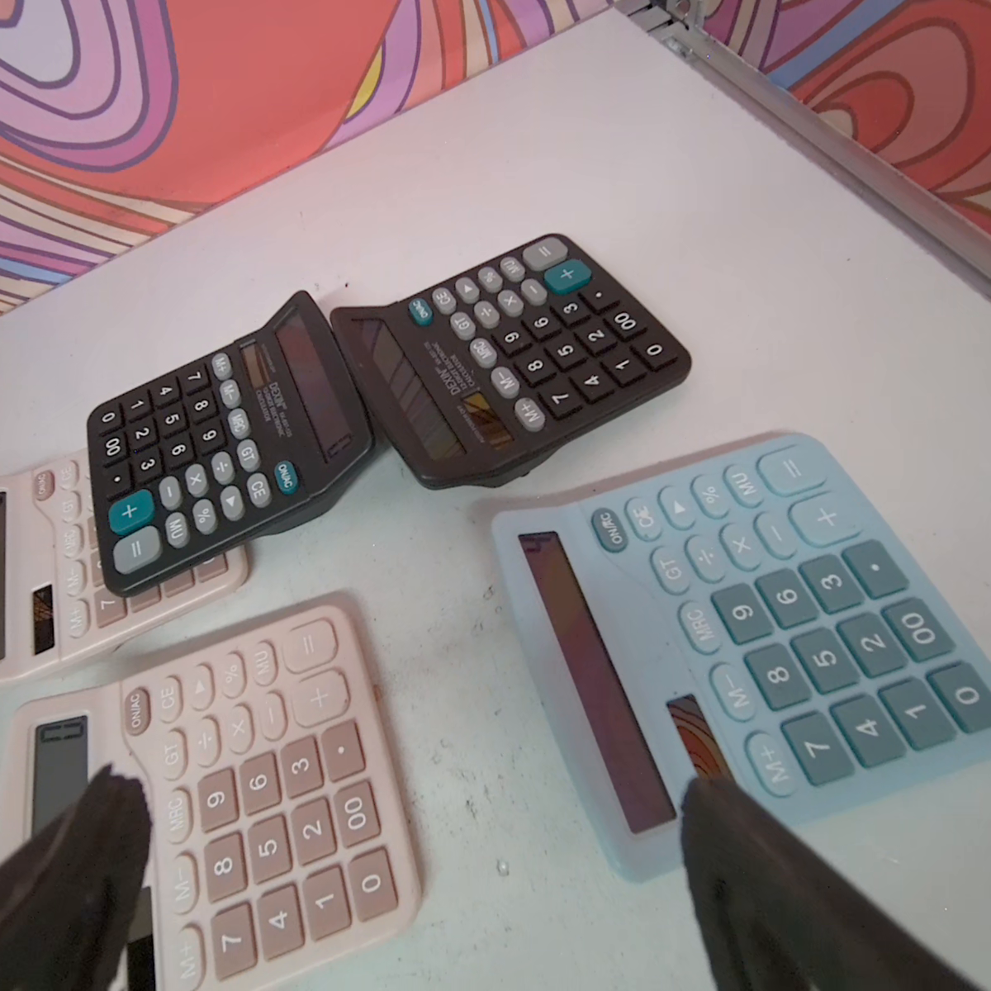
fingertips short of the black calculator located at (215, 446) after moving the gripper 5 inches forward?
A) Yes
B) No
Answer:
A
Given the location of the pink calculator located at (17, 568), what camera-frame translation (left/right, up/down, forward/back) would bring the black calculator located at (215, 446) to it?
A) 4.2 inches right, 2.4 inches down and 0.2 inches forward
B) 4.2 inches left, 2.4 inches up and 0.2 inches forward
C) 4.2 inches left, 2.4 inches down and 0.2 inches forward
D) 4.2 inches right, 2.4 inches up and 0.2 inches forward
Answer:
C
